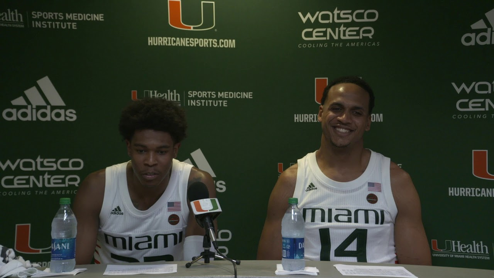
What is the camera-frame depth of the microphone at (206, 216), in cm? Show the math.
Edge pixels: (190, 184), (216, 240)
True size parallel to the image plane ≈ 22.2 cm
Size in the image = sqrt((216 - 190)^2 + (240 - 184)^2) = 62 px
Focal length ≈ 420 px
Depth = focal length * true size / size in the image = 420 * 22.2 / 62 = 150.4 cm
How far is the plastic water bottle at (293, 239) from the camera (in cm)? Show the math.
Edge pixels: (292, 197), (293, 271)
True size parallel to the image plane ≈ 27.4 cm
Size in the image = sqrt((293 - 292)^2 + (271 - 197)^2) = 74 px
Depth = focal length * true size / size in the image = 420 * 27.4 / 74 = 155.5 cm
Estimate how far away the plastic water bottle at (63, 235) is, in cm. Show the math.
Edge pixels: (64, 198), (62, 272)
True size parallel to the image plane ≈ 27.7 cm
Size in the image = sqrt((64 - 62)^2 + (272 - 198)^2) = 74 px
Depth = focal length * true size / size in the image = 420 * 27.7 / 74 = 157.2 cm
